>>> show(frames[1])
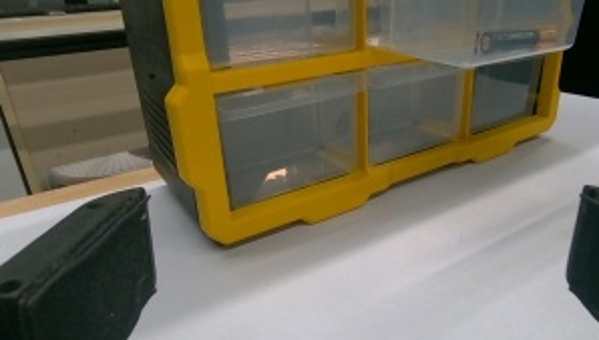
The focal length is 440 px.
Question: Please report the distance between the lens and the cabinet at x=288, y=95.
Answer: approximately 29.0 cm

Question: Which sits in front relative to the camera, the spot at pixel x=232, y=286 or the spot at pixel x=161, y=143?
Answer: the spot at pixel x=232, y=286

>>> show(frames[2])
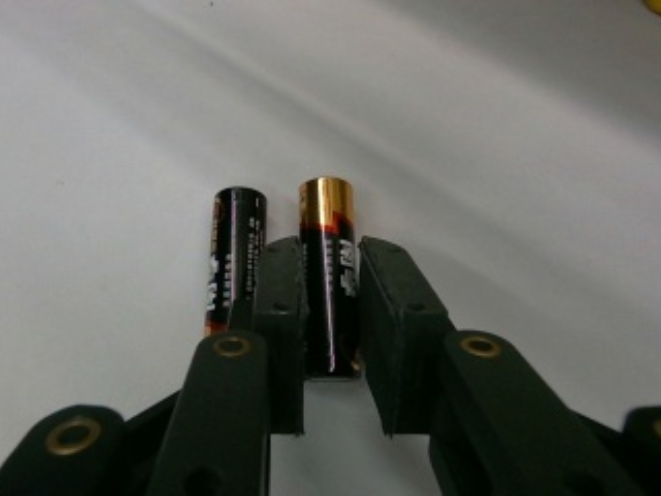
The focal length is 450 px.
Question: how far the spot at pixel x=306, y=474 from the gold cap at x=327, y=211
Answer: approximately 5.9 cm

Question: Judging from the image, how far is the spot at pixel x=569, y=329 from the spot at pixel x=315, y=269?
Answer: approximately 6.5 cm

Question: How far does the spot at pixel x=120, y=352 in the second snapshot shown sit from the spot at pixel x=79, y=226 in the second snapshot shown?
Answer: approximately 3.9 cm

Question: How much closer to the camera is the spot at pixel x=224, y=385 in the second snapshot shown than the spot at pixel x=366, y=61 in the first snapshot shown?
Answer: 25.4 cm

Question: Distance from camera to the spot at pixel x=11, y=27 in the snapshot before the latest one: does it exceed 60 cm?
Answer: yes

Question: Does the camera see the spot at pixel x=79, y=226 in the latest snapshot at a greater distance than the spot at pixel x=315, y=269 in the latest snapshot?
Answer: yes

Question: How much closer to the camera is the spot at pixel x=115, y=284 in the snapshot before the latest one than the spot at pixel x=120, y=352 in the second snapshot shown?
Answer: 2.8 cm

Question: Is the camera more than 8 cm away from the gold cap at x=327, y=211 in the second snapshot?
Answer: yes

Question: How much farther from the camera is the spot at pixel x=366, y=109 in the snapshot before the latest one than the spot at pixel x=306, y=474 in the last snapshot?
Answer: 22.9 cm

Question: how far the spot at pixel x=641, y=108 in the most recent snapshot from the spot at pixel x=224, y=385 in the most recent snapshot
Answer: approximately 14.2 cm

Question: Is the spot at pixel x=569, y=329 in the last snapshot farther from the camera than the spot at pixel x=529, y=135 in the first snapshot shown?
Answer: no

